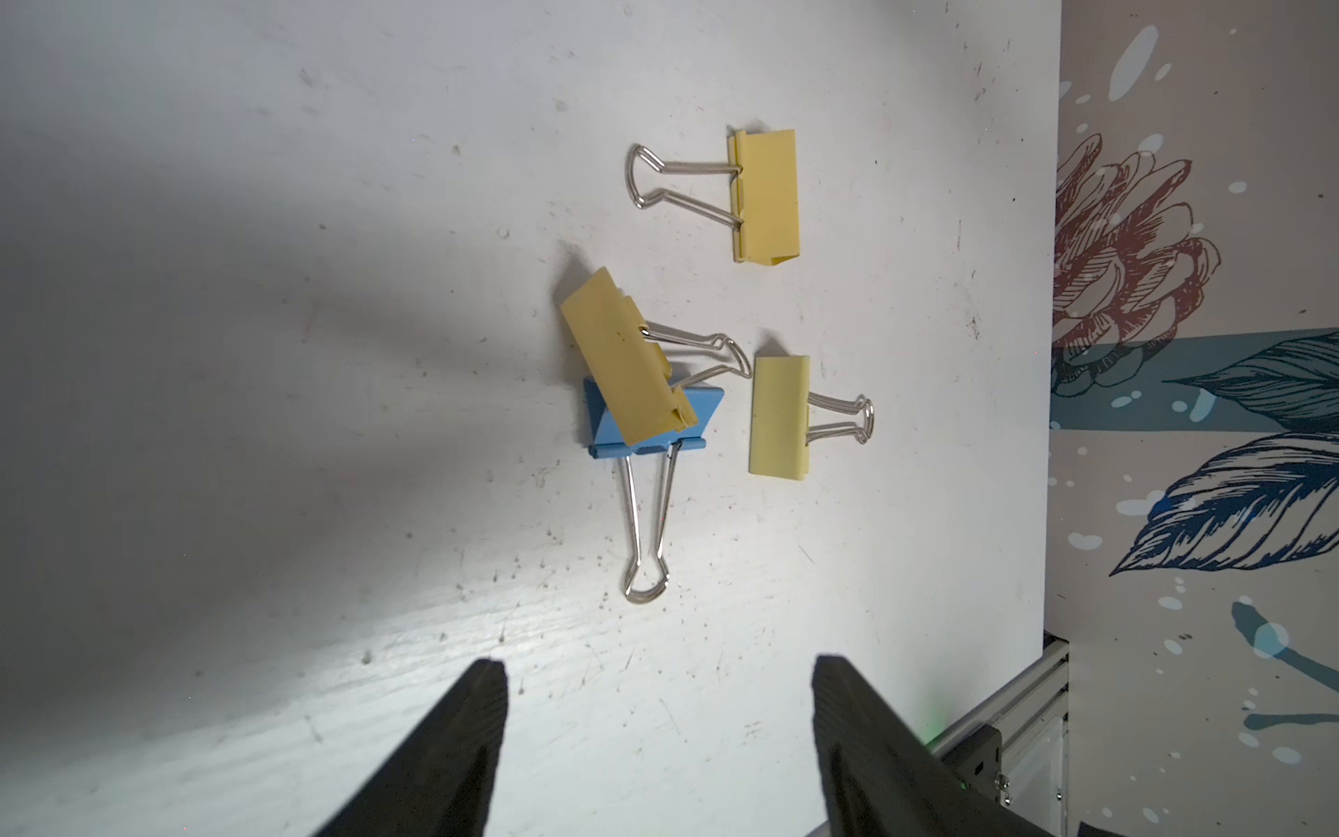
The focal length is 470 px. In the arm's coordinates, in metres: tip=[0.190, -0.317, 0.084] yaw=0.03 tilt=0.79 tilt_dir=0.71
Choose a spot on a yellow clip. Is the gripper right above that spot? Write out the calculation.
Yellow clip: pixel (630, 364)
Going straight down, the gripper lands at: (522, 572)
Gap right in the image ≈ 0.023 m
Gap up in the image ≈ 0.062 m
Image right, in the arm's axes = (cos(yaw), sin(yaw)) = (cos(0.03), sin(0.03)) = (1.000, 0.030)
Image up, in the arm's axes = (-sin(yaw), cos(yaw)) = (-0.030, 1.000)
Move = gap right · image right + gap up · image up = 0.023 · (1.000, 0.030) + 0.062 · (-0.030, 1.000) = (0.021, 0.063) m
Goal = tip + move = (0.190, -0.317) + (0.021, 0.063) = (0.211, -0.254) m
Length of the move = √(0.021² + 0.063²) = 0.066 m
Lined up (within 0.02 m)? 0.066 ≥ 0.02, so no
